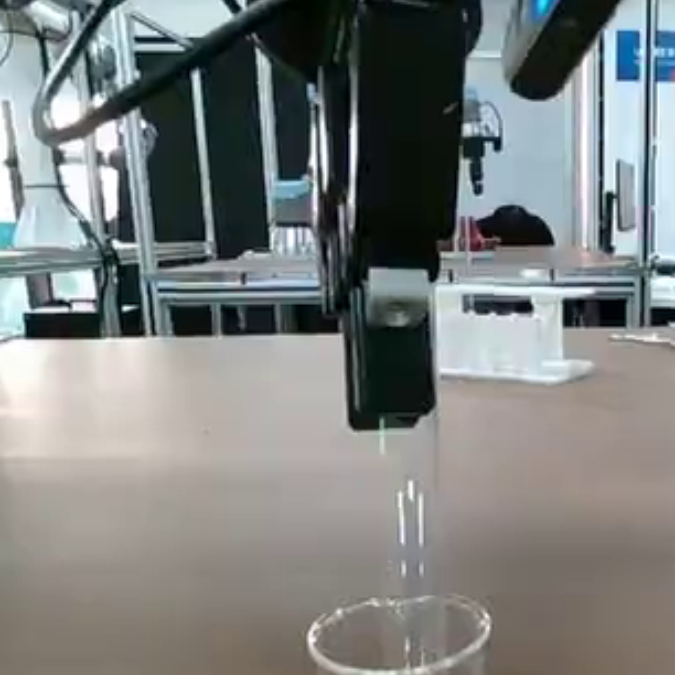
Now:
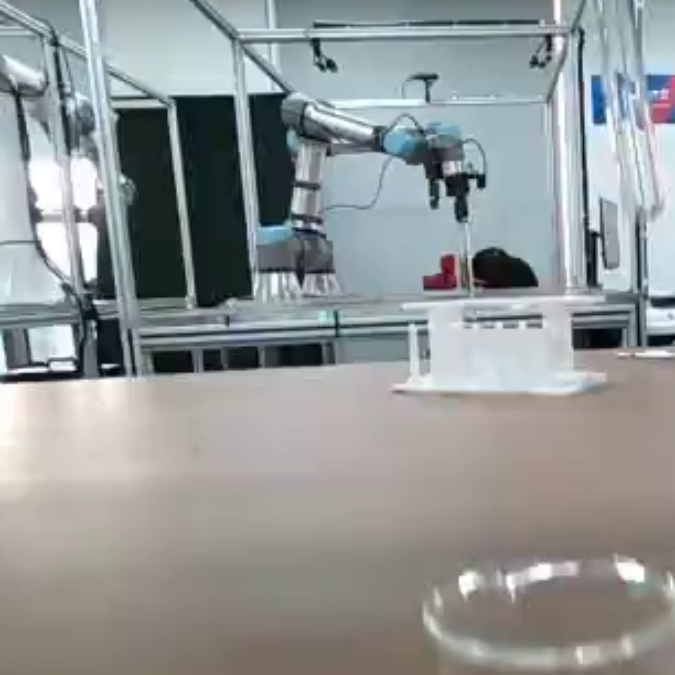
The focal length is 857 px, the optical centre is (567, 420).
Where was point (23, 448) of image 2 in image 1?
[47, 418]
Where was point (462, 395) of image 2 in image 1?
[458, 380]
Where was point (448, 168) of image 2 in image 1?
[465, 130]
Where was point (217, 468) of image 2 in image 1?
[224, 451]
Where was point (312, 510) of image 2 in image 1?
[304, 502]
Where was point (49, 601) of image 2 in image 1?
[78, 582]
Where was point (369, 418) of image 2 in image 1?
hidden
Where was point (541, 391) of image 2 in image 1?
[531, 379]
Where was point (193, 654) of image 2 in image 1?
[194, 639]
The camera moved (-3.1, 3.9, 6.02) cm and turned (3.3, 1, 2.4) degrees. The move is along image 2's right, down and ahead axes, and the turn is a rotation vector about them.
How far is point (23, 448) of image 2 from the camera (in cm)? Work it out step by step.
Same point in image 1: (47, 418)
Lens distortion: too large to triangulate
Estimated depth ≈ 69.4 cm
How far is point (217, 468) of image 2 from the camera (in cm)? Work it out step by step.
Same point in image 1: (224, 451)
Lens distortion: small
Corrected for the turn = (224, 451) rotated by (-3.3, -1, -2.4) degrees = (208, 516)
Shift in y = 516 - 468 = 48 px
Pixels from centre = 516 - 420 = 96 px
Depth = (focal length × move down - pixels from centre × move ahead) / shift = (857 × 3.9 - 96 × 6.02) / 48 = (3342.3 - 577.92) / 48 = 2764.38 / 48 = 57.6 cm
